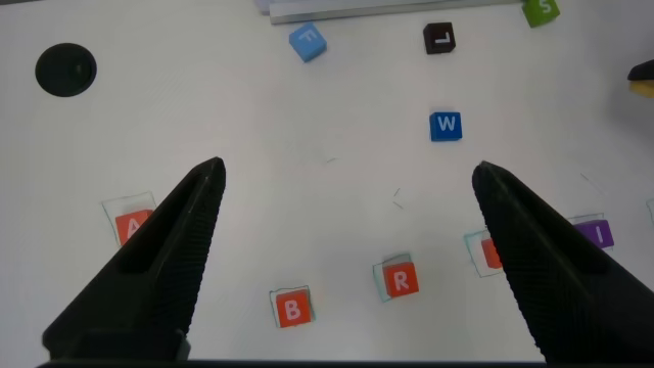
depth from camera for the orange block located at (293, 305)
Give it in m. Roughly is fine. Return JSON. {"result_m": 0.32}
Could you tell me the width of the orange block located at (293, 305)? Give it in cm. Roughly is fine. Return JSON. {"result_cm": 3}
